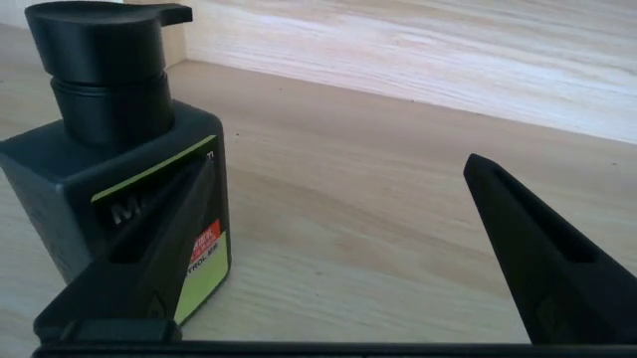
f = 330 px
straight-line distance the surface at <483, 302> to the surface at <347, 26>: 327 mm
straight-line distance the surface at <128, 190> to the surface at <340, 66>: 352 mm
straight-line distance the surface at <459, 23> to the surface at <346, 85>: 144 mm
the surface at <346, 85> z distance from camera: 421 mm
closer one (the surface at <483, 302>, the surface at <459, 23>): the surface at <483, 302>
the surface at <470, 118> camera depth: 388 mm
depth at the surface at <128, 190>: 105 mm
